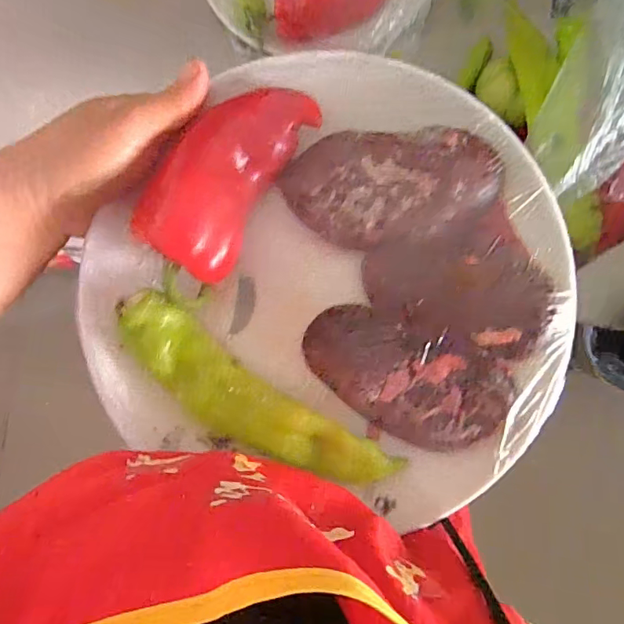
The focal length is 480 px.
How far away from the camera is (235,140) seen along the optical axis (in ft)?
0.832

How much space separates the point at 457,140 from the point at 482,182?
0.026 metres

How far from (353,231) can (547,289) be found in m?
0.110

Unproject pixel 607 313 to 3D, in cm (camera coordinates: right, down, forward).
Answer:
(38.5, 0.3, 63.7)

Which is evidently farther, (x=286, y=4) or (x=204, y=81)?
(x=286, y=4)

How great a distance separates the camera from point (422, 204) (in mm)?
265

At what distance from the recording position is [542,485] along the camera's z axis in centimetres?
69.4

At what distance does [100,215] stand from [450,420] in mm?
224

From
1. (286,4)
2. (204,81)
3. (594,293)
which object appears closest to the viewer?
(204,81)

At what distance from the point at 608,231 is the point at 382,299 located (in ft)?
0.907

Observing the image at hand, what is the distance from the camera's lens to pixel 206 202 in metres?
0.248

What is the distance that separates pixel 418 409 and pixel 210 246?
142 mm

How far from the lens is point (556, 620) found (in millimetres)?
621

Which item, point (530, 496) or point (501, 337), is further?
point (530, 496)

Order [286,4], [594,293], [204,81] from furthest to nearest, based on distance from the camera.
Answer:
[594,293] → [286,4] → [204,81]

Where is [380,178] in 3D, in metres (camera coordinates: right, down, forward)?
(0.037, -0.073, 0.270)

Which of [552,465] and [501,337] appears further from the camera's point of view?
[552,465]

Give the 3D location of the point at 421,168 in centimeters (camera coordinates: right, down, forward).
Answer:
(5.9, -7.7, 26.7)

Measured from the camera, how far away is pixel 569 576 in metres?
0.624

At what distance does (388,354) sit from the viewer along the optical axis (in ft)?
0.872

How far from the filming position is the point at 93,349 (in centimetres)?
26.7

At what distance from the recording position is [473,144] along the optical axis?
10.37 inches
